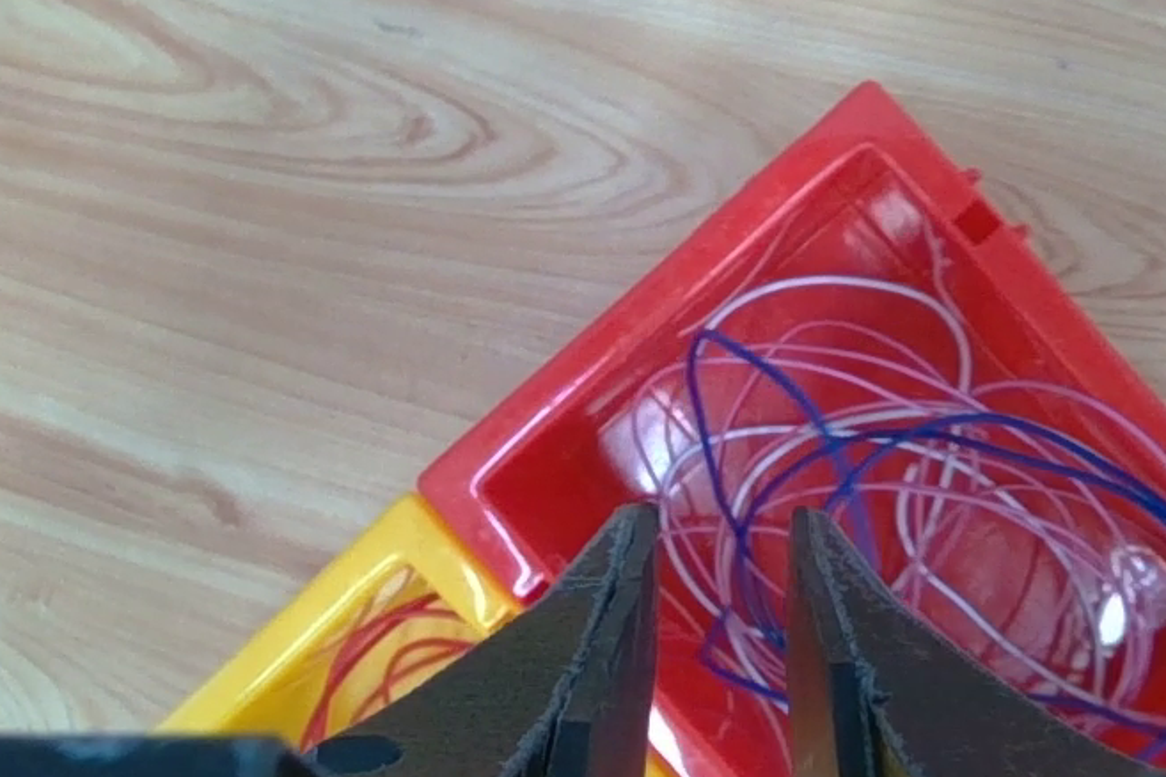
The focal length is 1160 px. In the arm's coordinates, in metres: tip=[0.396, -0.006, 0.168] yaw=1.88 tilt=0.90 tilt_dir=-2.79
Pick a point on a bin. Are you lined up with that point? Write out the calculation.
Bin: at (497, 470)
Going straight down, the gripper lands at: (759, 485)
Offset right in the image ≈ -0.048 m
Offset up in the image ≈ 0.006 m
Image right, in the arm's axes = (cos(yaw), sin(yaw)) = (cos(1.88), sin(1.88)) = (-0.304, 0.953)
Image up, in the arm's axes = (-sin(yaw), cos(yaw)) = (-0.953, -0.304)
Move = offset right × image right + offset up × image up = -0.048 × (-0.304, 0.953) + 0.006 × (-0.953, -0.304) = (0.009, -0.048) m
Target = tip + move = (0.396, -0.006) + (0.009, -0.048) = (0.405, -0.054) m
Distance to move = √(0.009² + (-0.048)²) = 0.049 m
Lined up (within 0.02 m)? 0.049 ≥ 0.02, so no
